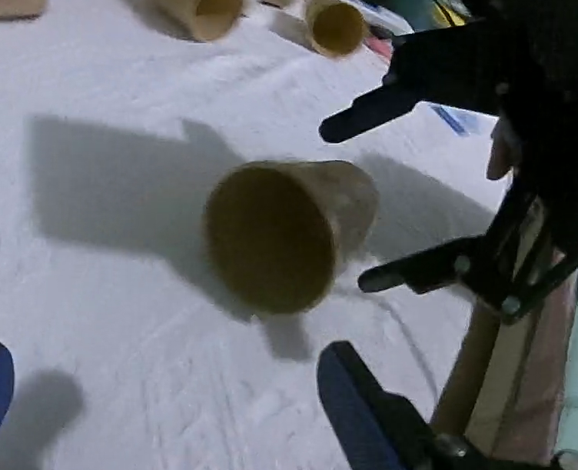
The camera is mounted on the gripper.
### What depth would a depth sensor at the camera report for the spot at pixel <41, 82>?
a) 47.8 inches b) 23.1 inches c) 5.4 inches d) 11.1 inches
d)

### Estimate the camera's range to the spot at pixel <254, 199>.
a) 9.8 inches b) 61.6 inches c) 18.0 inches d) 33.3 inches
a)

### How far from the camera would you say the spot at pixel <122, 391> is?
a) 7.0 inches b) 23.3 inches c) 12.8 inches
a)

### Between the spot at pixel <237, 358> and the spot at pixel <174, 35>, how far is it?
a) 12.8 inches b) 20.5 inches c) 33.0 inches d) 7.9 inches
a)

### What's the depth of the spot at pixel <564, 228> in this frame?
a) 6.8 inches b) 14.7 inches c) 3.2 inches
a)

### depth of the spot at pixel <237, 358>
a) 4.2 inches b) 8.5 inches
b)

